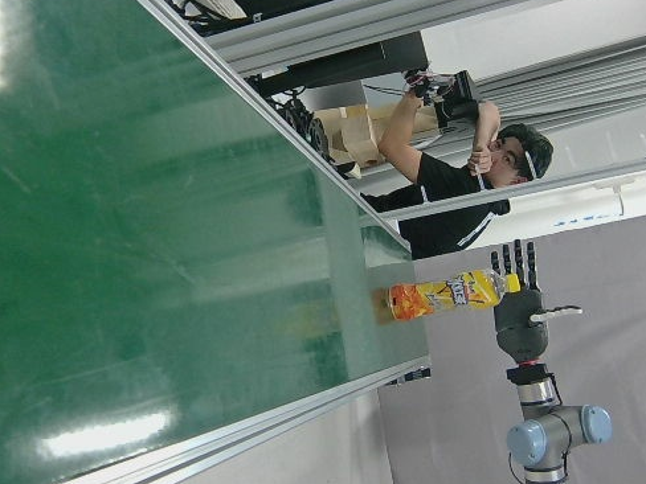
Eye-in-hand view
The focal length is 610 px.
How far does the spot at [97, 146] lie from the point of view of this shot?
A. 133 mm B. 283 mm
B. 283 mm
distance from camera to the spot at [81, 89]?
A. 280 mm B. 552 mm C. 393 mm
A. 280 mm
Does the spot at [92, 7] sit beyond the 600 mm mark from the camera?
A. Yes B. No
B. No
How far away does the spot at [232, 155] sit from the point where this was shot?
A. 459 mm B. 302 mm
A. 459 mm
